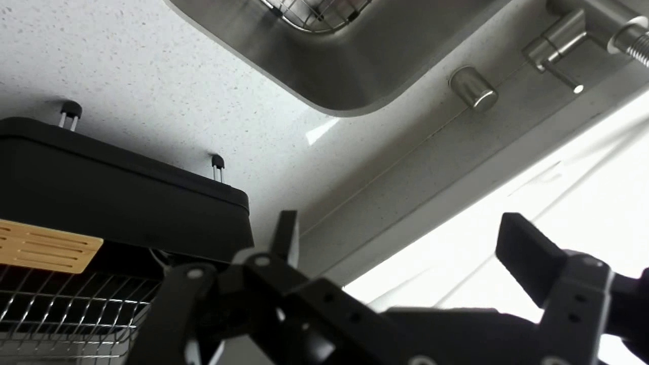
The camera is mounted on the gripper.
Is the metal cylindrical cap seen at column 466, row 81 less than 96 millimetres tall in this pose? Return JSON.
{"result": true}
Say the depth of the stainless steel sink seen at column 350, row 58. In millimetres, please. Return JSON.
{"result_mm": 677}
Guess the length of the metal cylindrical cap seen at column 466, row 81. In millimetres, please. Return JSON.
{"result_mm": 77}
